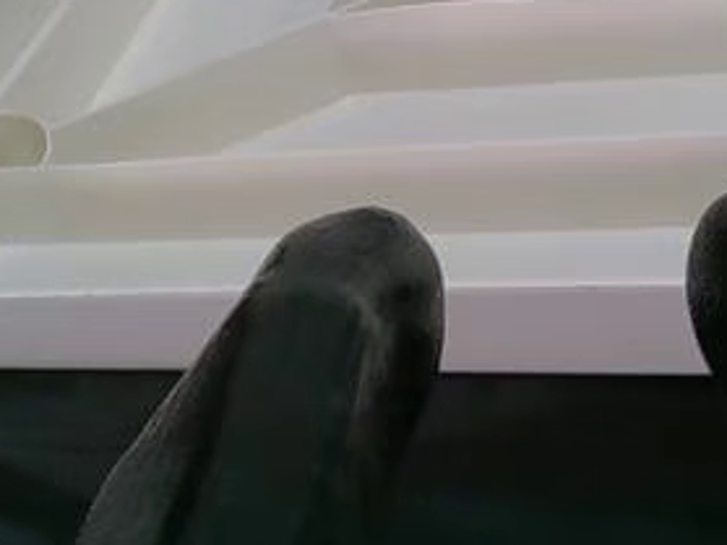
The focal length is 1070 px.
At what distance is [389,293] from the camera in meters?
0.084

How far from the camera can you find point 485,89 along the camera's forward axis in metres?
0.296

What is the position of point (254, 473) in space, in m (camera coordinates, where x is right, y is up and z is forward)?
(-0.006, -0.012, 0.065)

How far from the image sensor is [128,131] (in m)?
0.310

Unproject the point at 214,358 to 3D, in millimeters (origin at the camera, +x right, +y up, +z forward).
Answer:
(-10, -6, 73)

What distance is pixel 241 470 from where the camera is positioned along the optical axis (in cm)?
6.5

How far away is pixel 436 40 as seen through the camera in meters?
0.290

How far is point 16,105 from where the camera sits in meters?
0.325

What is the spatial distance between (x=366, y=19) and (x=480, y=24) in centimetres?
3.3

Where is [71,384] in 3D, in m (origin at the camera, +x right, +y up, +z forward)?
(-0.070, -0.027, 0.272)

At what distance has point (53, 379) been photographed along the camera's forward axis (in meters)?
0.275

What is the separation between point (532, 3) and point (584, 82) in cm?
2.7

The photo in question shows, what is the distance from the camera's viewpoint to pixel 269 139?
31.5cm

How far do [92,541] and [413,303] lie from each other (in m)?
0.034

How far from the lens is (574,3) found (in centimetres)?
27.1

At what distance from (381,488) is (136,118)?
0.816 feet
